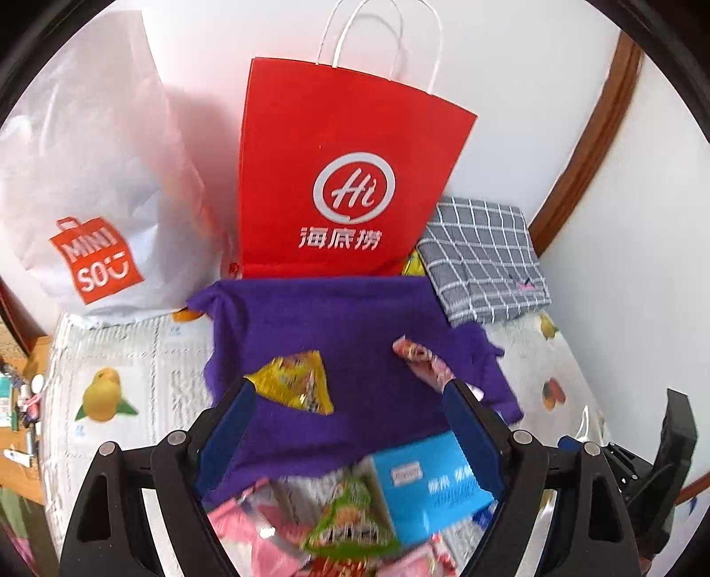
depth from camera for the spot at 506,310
37.9 centimetres
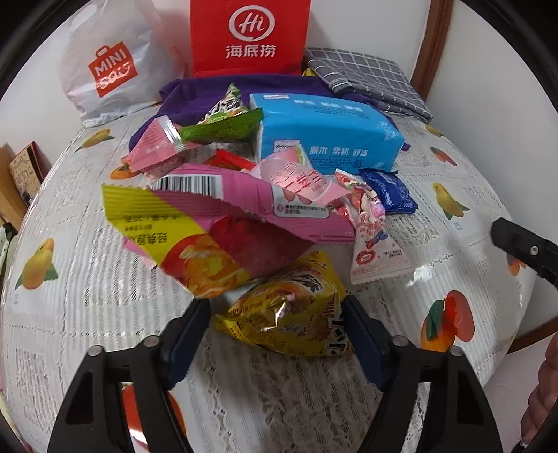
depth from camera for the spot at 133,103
28.6 centimetres
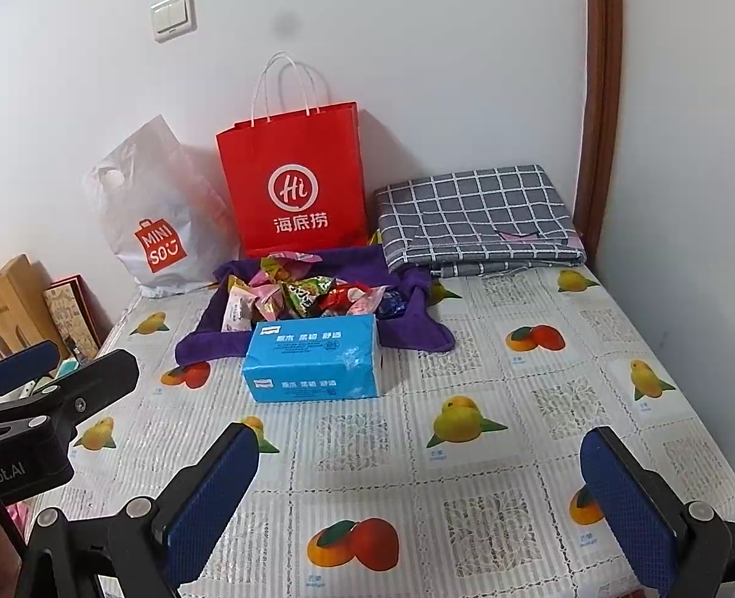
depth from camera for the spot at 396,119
65.4 centimetres
